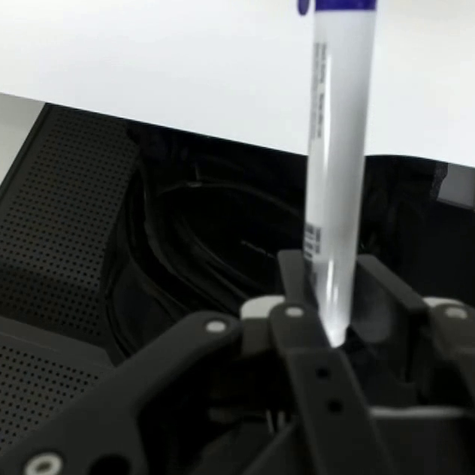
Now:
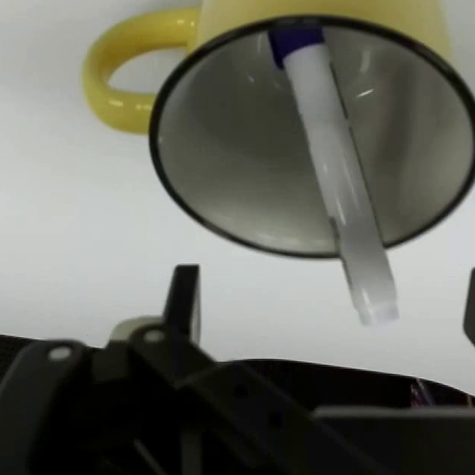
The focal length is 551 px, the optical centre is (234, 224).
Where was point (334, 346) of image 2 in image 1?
out of view
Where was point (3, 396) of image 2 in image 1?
on the gripper
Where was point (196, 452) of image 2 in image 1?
on the gripper
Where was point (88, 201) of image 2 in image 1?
out of view
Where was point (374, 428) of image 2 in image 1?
on the gripper
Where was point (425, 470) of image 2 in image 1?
on the gripper
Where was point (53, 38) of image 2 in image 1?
out of view
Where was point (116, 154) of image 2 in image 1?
out of view
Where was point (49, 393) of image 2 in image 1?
on the gripper
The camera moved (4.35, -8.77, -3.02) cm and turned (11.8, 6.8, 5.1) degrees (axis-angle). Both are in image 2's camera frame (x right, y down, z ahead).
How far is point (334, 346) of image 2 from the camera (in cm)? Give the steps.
In image 1: out of view, so can't triangulate
Estimated depth ≈ 43.9 cm
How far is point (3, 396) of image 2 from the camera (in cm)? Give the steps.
In image 1: it moves with the camera, so can't triangulate
Estimated depth ≈ 9.9 cm
